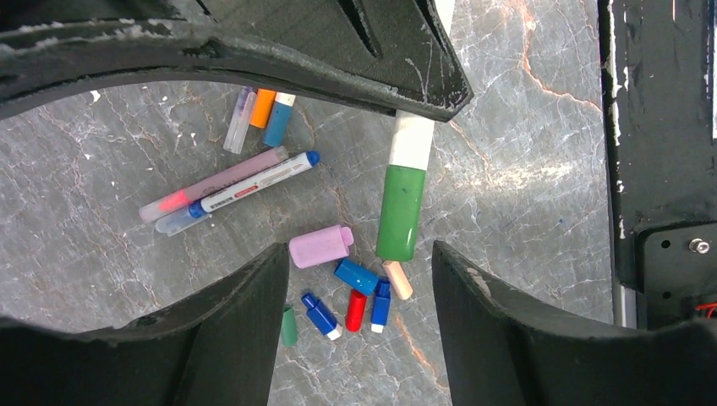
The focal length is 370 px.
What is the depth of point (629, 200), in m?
0.259
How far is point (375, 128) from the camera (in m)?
0.257
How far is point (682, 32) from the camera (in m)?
0.234
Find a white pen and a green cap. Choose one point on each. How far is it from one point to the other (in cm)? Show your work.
White pen: at (185, 217), depth ~ 26.9 cm
Green cap: at (290, 336), depth ~ 28.7 cm
Gap in the image plane ~ 11.9 cm
Depth gap = 28.7 - 26.9 = 1.8 cm
Straight-line distance = sqrt(gap in the image plane**2 + depth gap**2) = sqrt(11.9**2 + 1.8**2) = 12.0 cm
